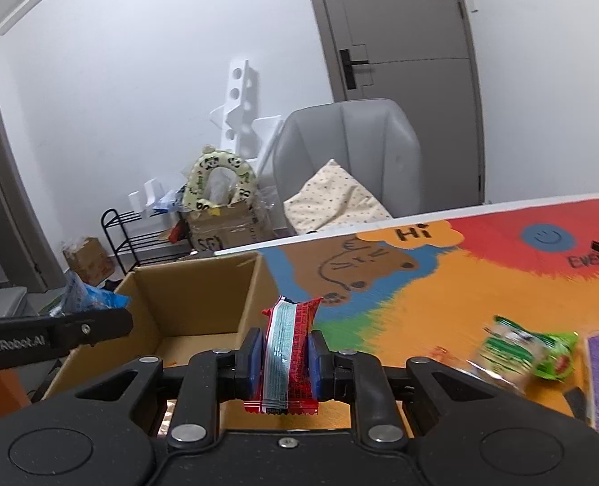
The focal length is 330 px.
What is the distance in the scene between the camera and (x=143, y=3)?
5.068 ft

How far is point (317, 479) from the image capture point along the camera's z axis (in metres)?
0.045

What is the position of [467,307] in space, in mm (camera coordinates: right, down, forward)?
(189, 70, 340)

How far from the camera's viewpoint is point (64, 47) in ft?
5.369

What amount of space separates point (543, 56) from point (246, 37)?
5.026 feet

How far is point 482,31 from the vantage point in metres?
1.365

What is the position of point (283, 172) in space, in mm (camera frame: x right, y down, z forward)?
(-49, -229, 1072)

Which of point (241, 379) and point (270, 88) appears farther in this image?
point (270, 88)

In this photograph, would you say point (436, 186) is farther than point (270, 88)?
Yes

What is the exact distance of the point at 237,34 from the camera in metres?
1.653

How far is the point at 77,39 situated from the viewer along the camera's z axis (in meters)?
1.622

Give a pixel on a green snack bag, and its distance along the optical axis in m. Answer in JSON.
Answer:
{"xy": [526, 348], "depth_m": 0.207}

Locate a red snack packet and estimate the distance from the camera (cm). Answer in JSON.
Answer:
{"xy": [290, 355], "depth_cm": 12.4}

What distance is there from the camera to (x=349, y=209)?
104.5 centimetres

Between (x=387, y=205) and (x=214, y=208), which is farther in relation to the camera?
(x=214, y=208)

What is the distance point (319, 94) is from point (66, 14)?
6.333 ft

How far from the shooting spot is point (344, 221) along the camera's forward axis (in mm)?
1042

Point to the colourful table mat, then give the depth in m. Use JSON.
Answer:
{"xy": [436, 310], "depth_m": 0.349}

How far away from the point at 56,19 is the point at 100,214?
1599 millimetres

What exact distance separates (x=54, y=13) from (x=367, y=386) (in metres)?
2.848
